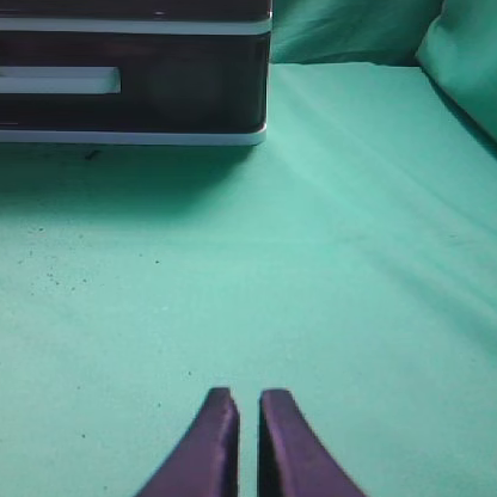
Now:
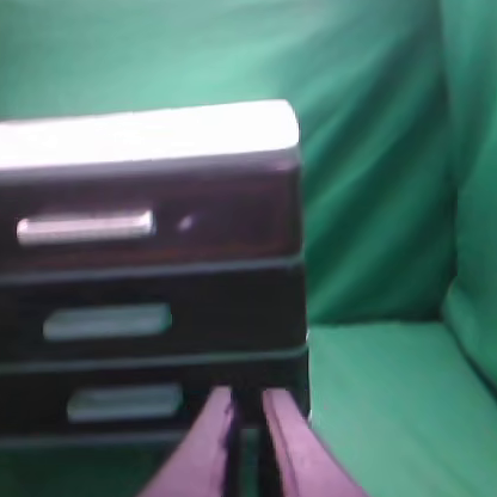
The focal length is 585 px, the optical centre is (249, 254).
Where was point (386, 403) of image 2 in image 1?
[349, 120]
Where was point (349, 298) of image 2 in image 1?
[319, 36]
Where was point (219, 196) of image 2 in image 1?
out of view
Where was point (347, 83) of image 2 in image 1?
out of view
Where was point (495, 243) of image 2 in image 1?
out of view
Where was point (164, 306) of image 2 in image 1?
out of view
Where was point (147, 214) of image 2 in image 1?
out of view
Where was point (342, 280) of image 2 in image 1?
[313, 12]
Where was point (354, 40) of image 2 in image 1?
out of view
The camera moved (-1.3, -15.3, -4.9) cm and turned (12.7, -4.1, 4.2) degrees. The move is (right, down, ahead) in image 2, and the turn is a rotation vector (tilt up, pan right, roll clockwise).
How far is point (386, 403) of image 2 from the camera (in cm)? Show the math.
Match in image 1: (349, 120)
Lens distortion: small
Corrected for the turn = (349, 120) rotated by (-12.7, 4.1, -4.2) degrees = (384, 243)
Shift in y = 243 − 403 = -160 px
Pixels from centre = 243 − 254 = -11 px
Depth = (focal length × move down − pixels from centre × move ahead) ÷ shift = (585 × (-15.3) − (-11) × (-4.9)) ÷ (-160) = (-8950.5 − 53.9) ÷ (-160) = -9004.4 ÷ (-160) = 56.3 cm
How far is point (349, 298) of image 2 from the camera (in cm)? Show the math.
Match in image 1: (319, 36)
Lens distortion: small
Corrected for the turn = (319, 36) rotated by (-12.7, 4.1, -4.2) degrees = (346, 167)
Shift in y = 167 − 298 = -131 px
Pixels from centre = 167 − 254 = -87 px
Depth = (focal length × move down − pixels from centre × move ahead) ÷ shift = (585 × (-15.3) − (-87) × (-4.9)) ÷ (-131) = (-8950.5 − 426.3) ÷ (-131) = -9376.8 ÷ (-131) = 71.6 cm
